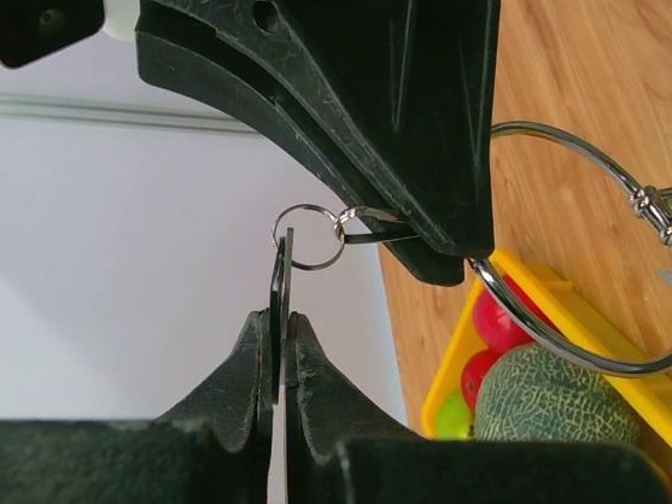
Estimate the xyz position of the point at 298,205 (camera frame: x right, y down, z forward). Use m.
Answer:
(-0.070, -0.083, 0.941)

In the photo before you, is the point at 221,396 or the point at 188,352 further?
the point at 188,352

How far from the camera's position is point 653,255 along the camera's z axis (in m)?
0.425

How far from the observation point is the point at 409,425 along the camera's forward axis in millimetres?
792

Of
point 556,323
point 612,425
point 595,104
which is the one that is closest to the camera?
point 612,425

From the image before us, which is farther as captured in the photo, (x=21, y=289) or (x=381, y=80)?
(x=21, y=289)

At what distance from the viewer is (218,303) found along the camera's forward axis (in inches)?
32.04

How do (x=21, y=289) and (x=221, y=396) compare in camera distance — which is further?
(x=21, y=289)

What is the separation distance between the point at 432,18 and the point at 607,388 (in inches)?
12.77

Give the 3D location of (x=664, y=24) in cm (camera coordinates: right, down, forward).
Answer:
(24.9, -17.4, 42.5)

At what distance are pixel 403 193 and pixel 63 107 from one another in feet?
2.996

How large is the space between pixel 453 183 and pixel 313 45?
49 millimetres

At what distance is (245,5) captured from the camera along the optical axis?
0.437 ft

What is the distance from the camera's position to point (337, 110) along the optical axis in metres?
0.132

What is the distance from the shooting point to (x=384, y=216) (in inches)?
5.49

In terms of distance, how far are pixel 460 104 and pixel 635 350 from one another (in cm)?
36.5

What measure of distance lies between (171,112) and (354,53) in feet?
2.836

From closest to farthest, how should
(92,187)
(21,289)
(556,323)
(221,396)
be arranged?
(221,396), (556,323), (21,289), (92,187)

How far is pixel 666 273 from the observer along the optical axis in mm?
412

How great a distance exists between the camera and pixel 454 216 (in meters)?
0.127

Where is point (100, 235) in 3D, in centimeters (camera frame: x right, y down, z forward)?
(-37.9, -2.6, 80.5)

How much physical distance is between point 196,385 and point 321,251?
312 mm

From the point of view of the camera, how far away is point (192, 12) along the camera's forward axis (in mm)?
141
